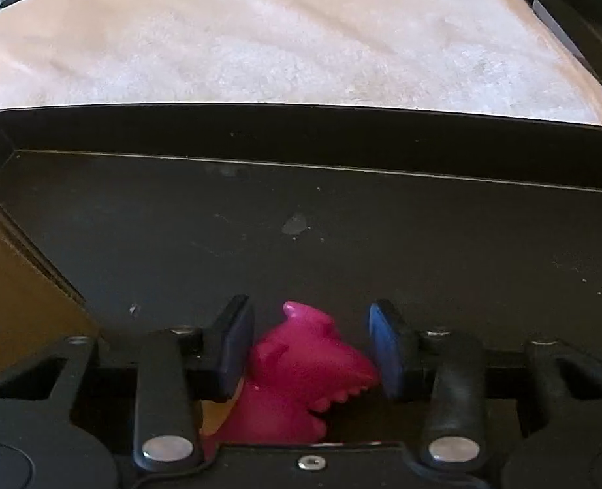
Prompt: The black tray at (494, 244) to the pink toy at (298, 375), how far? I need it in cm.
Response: 8.7

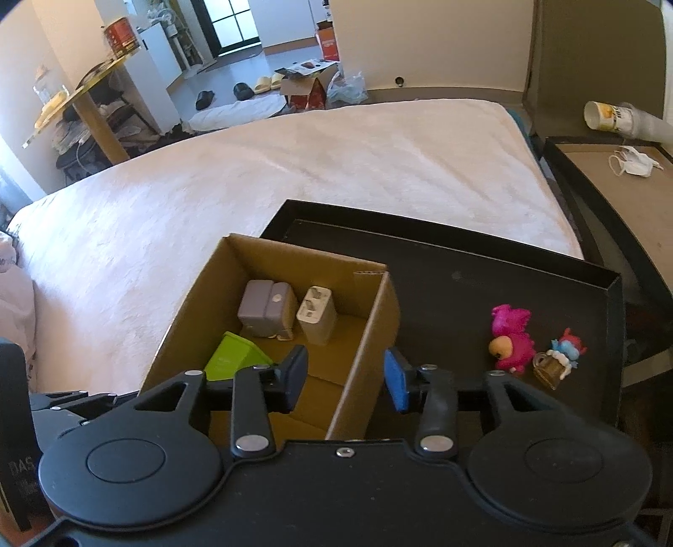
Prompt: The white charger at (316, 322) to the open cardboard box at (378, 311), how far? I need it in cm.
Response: 6.4

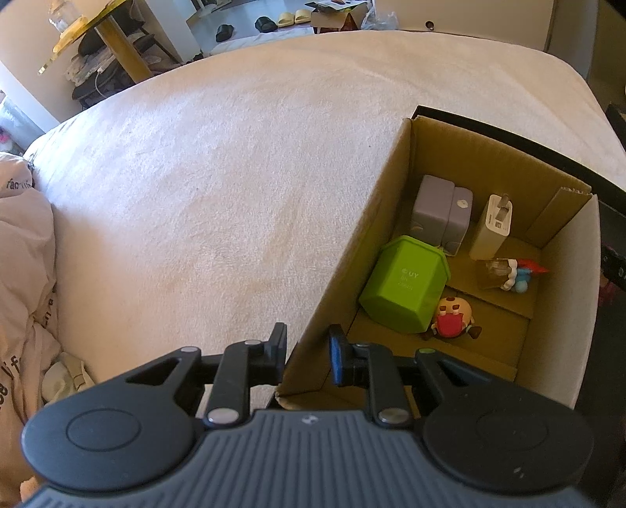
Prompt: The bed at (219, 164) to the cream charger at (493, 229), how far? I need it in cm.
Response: 28.3

